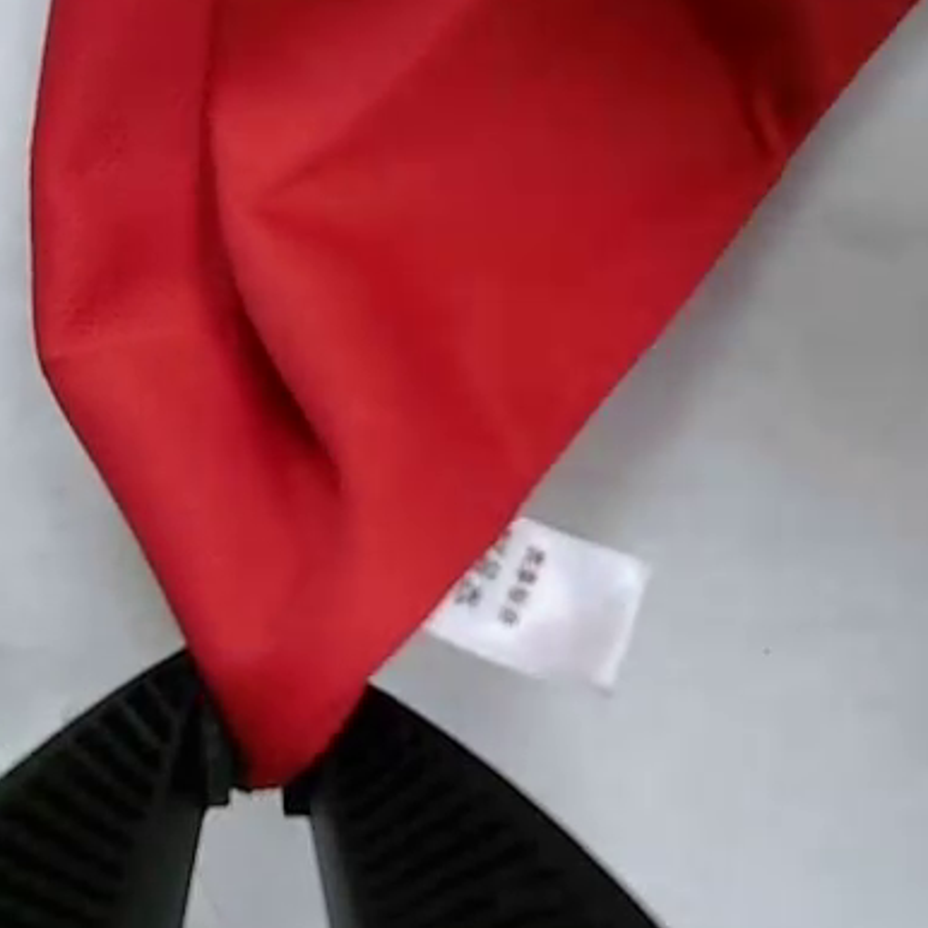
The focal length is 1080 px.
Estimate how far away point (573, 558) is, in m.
0.147
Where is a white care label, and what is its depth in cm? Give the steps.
Pixel: (542, 604)
Opposite edges: (513, 671), (563, 531)
Apparent size = √((563 − 513)² + (671 − 531)²) = 149 px
True size ≈ 2.1 cm
Depth = focal length × true size / apparent size = 1080 × 2.1 / 149 = 15.2 cm
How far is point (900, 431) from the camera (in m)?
0.140
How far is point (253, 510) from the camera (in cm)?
13.2
